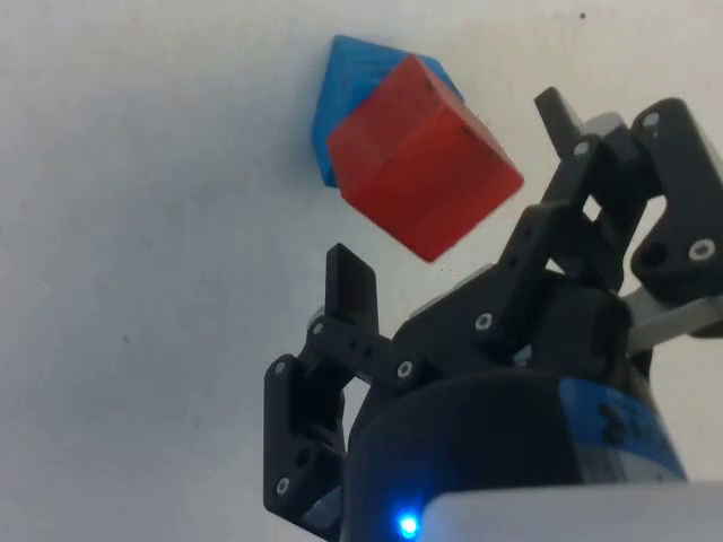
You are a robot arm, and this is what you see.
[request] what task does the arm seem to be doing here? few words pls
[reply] stacking blocks
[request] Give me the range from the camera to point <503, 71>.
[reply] Approximately 0.325 metres.
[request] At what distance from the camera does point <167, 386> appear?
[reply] Point <167, 386> sits about 0.419 metres away.
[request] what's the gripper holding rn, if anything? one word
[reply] nothing
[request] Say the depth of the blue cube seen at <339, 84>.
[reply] About 0.283 metres from the camera.
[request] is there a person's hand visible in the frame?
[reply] No, there's no hand in view.
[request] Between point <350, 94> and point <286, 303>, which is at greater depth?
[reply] Point <286, 303> sits farther back.
